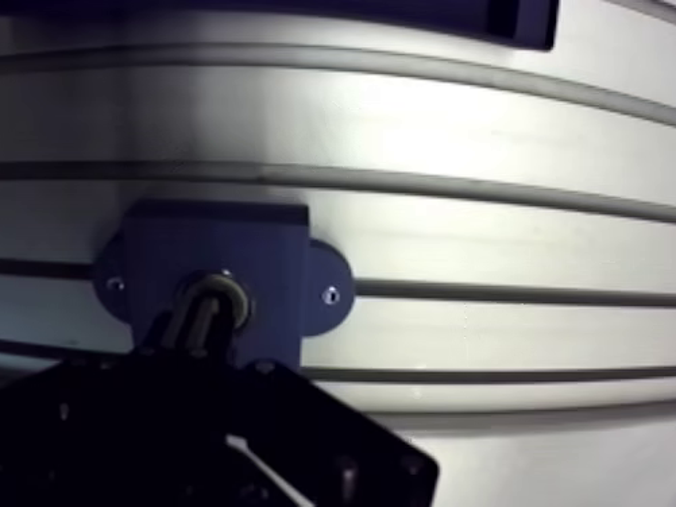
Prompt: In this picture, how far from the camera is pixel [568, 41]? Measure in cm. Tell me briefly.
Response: About 20 centimeters from the camera.

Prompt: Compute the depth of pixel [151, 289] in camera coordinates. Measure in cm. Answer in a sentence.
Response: I'd say 20 centimeters.

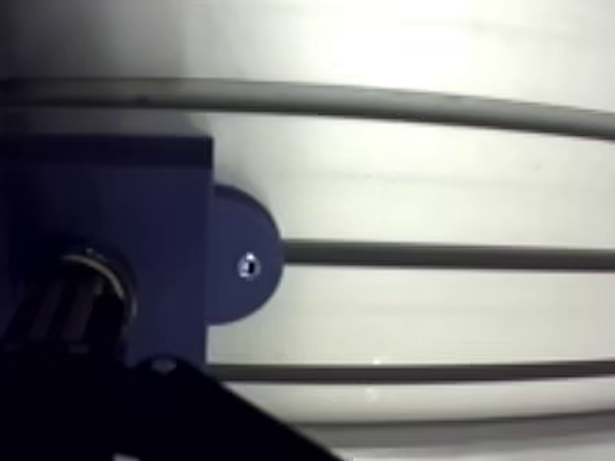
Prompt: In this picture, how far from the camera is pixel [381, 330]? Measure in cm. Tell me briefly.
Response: About 23 centimeters from the camera.

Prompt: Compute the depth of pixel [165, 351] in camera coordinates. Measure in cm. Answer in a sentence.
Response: I'd say 19 centimeters.

